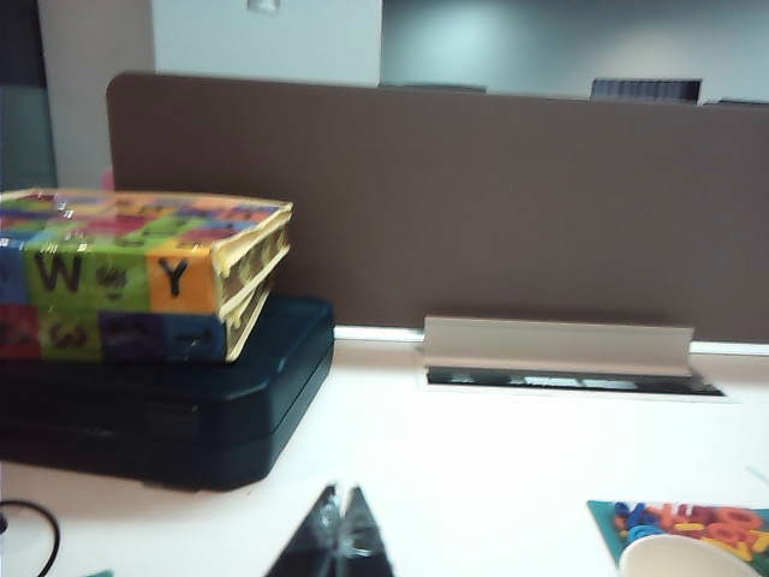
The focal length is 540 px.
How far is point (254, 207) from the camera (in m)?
0.648
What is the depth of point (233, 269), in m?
0.488
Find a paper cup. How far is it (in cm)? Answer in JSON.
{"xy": [657, 555], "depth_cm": 30.8}
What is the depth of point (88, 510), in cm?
43.3
